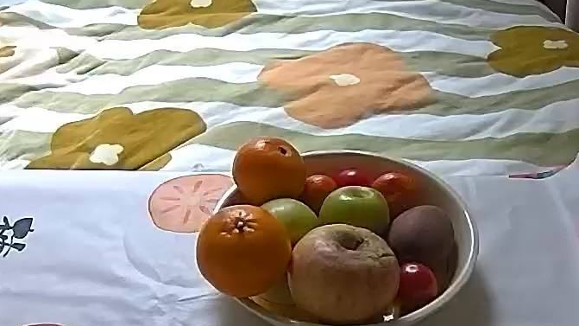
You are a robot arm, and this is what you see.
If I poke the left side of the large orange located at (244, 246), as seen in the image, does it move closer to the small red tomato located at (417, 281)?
Yes.
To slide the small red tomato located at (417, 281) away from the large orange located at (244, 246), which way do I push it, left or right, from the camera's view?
Right.
